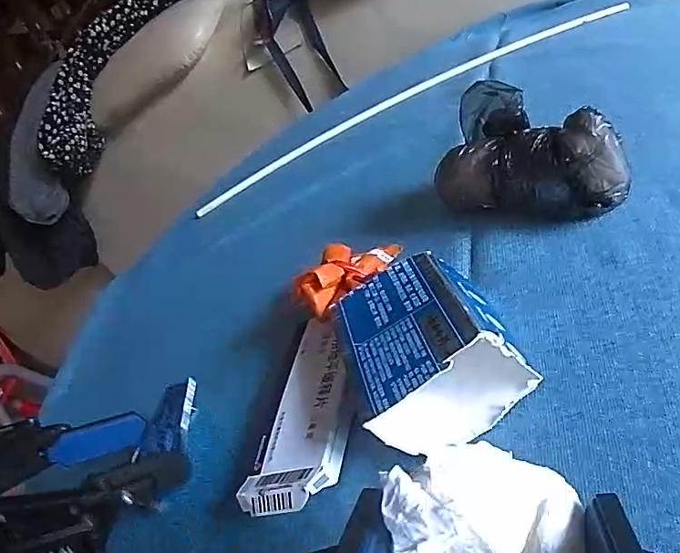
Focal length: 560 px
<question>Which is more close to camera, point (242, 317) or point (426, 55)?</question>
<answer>point (242, 317)</answer>
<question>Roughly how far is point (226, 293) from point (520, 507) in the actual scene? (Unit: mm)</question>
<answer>355</answer>
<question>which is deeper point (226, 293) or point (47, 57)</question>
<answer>point (47, 57)</answer>
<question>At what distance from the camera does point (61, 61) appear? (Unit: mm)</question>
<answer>993</answer>
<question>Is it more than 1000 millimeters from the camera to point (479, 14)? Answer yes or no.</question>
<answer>No</answer>
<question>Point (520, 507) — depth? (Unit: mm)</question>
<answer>107</answer>
